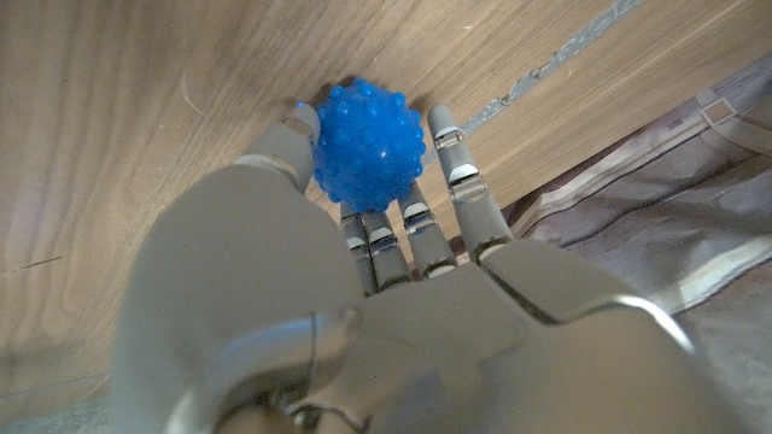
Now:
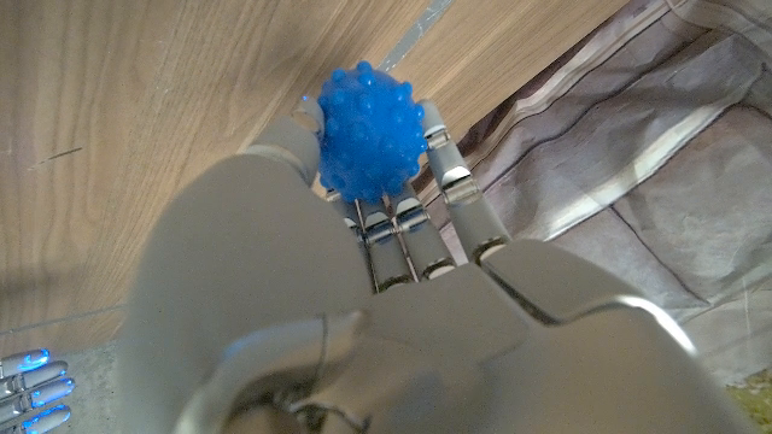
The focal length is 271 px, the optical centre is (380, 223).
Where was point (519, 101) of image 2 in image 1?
[543, 195]
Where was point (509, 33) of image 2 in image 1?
[540, 143]
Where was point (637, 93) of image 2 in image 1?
[677, 207]
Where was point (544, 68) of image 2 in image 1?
[572, 167]
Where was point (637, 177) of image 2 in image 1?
[684, 301]
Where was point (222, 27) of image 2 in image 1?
[232, 153]
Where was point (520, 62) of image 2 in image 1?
[548, 164]
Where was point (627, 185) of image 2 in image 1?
[672, 307]
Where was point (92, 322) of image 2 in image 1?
[62, 390]
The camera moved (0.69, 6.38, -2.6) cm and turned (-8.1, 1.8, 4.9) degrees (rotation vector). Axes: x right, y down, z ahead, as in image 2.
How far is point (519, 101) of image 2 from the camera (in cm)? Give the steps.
Match in image 1: (543, 195)
Lens distortion: small, but non-square pixels can throw off triangulation
Depth by eye ≈ 44.9 cm
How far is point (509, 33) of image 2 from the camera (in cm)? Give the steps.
Match in image 1: (540, 143)
Lens distortion: small, but non-square pixels can throw off triangulation
Depth by eye ≈ 30.0 cm
